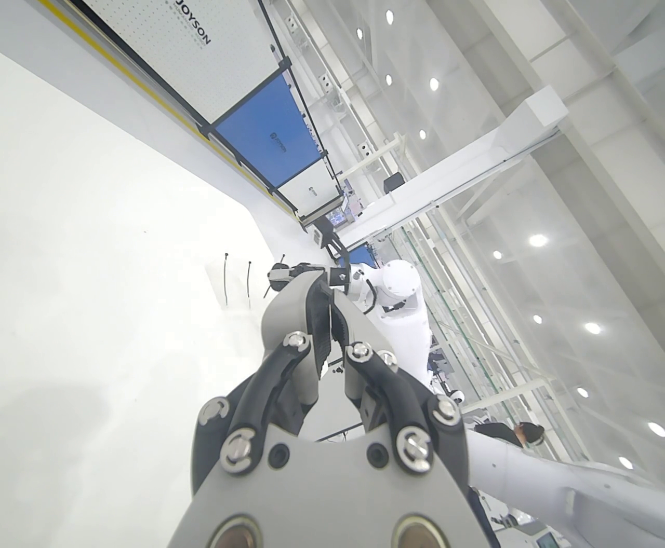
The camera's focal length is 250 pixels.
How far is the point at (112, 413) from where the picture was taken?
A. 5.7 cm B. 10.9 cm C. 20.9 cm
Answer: C.
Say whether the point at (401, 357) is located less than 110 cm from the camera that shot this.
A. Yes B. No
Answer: A.
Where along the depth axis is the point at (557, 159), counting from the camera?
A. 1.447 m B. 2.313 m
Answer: B.
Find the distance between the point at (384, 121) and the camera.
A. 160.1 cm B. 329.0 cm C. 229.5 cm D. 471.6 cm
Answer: D.
